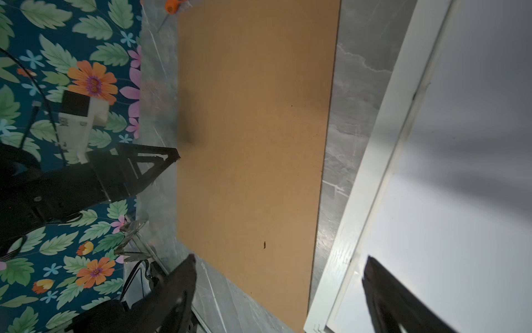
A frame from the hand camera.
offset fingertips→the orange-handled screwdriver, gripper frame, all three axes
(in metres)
0.196 to the left; 0.164 up; 0.367 forward

